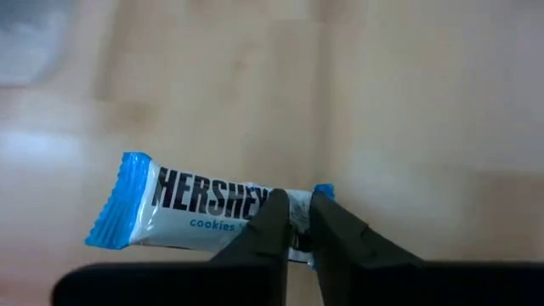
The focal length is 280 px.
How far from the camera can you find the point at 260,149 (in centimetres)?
10.5

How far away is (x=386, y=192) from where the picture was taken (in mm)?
96

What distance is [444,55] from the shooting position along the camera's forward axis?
3.91 inches

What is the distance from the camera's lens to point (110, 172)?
113 millimetres

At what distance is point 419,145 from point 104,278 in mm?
97

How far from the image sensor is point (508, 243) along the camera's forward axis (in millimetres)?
89

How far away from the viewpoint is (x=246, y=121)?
0.107 metres

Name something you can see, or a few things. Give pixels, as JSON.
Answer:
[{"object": "blue-and-white candy bar", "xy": [196, 211]}]

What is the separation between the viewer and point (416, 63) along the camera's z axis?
10.0 centimetres

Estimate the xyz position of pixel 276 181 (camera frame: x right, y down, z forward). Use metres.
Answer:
(0.001, 0.010, 0.102)

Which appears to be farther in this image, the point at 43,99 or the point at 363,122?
the point at 43,99

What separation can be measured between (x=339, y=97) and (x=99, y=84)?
4.02 inches

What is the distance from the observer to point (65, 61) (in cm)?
12.3

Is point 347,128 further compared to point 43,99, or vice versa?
point 43,99

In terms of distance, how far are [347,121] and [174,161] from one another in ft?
0.224

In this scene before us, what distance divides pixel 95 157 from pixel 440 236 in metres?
0.135

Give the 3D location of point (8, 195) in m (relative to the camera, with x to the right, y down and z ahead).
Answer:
(-0.115, 0.017, 0.118)
